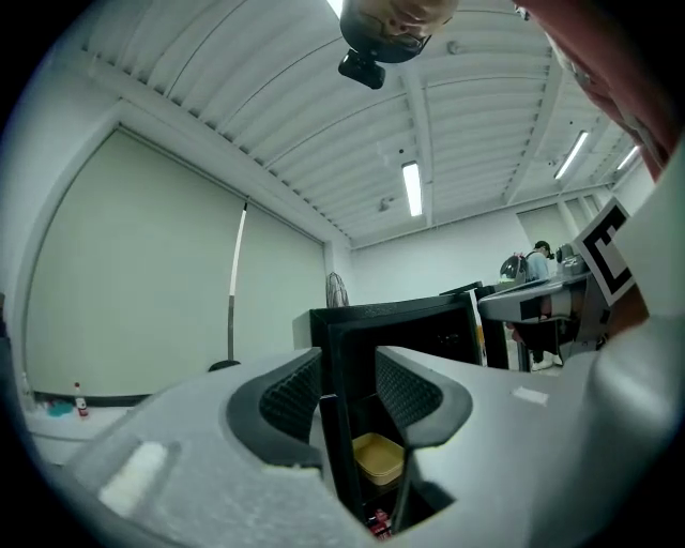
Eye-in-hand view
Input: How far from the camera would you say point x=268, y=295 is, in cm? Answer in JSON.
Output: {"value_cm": 190.0}
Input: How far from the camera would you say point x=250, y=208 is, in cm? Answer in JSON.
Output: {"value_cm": 184.9}
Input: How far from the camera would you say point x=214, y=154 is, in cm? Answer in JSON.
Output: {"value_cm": 116.2}
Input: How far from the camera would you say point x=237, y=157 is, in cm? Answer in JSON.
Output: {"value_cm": 139.0}
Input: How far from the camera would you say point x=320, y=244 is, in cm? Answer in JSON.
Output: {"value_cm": 322.0}
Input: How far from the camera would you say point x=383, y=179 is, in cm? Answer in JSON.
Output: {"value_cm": 223.1}
